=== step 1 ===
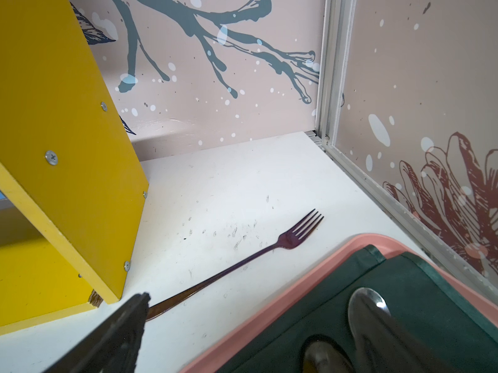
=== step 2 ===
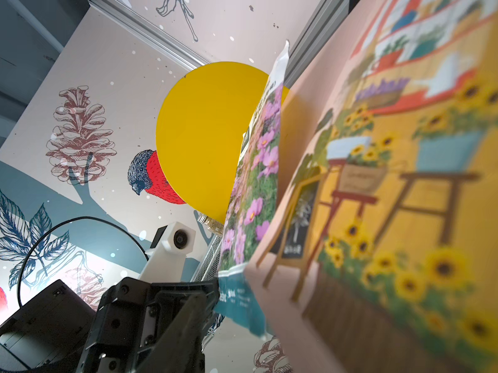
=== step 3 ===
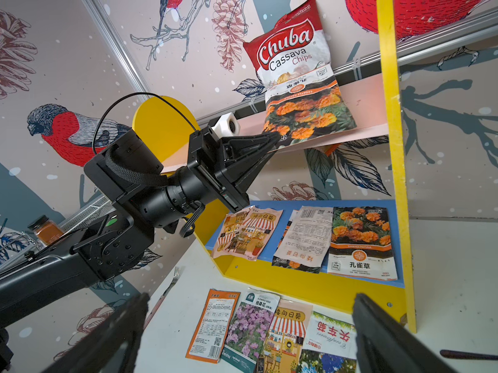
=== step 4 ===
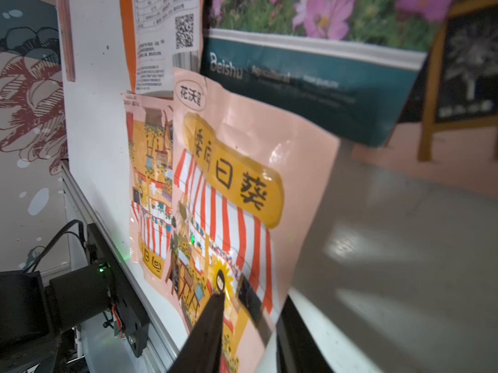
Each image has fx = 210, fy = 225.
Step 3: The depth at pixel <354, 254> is 0.415 metres.
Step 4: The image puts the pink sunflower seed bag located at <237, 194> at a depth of 0.092 metres.
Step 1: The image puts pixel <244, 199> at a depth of 0.320 metres.
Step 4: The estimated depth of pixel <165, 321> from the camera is 0.221 metres.
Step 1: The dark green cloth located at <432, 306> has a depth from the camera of 0.174 metres.
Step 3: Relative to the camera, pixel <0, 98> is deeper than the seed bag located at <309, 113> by 0.264 metres.
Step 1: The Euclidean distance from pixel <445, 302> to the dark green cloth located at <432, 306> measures 0.013 metres.
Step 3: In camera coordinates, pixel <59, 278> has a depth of 0.241 metres.
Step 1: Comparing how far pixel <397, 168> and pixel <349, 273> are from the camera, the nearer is pixel <349, 273>.
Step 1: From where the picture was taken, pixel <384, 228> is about 0.256 metres away.
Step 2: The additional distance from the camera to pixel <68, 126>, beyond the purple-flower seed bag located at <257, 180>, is 0.406 metres.
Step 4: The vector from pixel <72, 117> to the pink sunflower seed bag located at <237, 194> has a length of 0.406 metres.
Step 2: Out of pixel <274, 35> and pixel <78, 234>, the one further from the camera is pixel <78, 234>.
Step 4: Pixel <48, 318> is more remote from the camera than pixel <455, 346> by 0.165 metres.
